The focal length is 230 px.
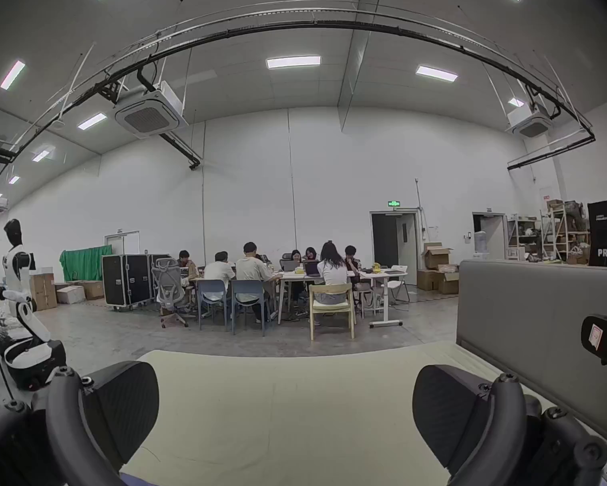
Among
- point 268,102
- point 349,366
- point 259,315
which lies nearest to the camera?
point 349,366

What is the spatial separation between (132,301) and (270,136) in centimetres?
567.5

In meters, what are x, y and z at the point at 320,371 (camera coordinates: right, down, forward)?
(0.093, 0.654, 1.042)

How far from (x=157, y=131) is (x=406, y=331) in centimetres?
491.3

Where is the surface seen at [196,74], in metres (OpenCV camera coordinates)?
(-2.451, -4.094, 4.102)

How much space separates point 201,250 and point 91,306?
3.626 m

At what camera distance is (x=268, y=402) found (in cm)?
77.8

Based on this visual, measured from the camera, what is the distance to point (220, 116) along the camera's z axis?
6099 mm

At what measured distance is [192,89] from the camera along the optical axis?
4558 mm

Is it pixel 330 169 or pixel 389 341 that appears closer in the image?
pixel 389 341

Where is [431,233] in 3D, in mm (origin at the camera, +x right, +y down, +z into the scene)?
(3783, -310, 6096)

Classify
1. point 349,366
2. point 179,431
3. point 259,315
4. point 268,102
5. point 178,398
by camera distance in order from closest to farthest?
point 179,431
point 178,398
point 349,366
point 259,315
point 268,102

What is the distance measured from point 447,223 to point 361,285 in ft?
14.666

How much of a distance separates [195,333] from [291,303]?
208.5 cm

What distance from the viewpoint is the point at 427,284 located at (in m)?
5.366

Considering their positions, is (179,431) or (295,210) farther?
(295,210)

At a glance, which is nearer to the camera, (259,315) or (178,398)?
(178,398)

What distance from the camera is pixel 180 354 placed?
1.196 meters

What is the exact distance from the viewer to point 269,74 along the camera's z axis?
182.73 inches

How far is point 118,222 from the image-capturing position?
5935mm

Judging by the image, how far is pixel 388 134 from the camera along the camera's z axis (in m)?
6.195

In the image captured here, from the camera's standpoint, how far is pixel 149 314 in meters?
3.954

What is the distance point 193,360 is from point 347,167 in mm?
6036
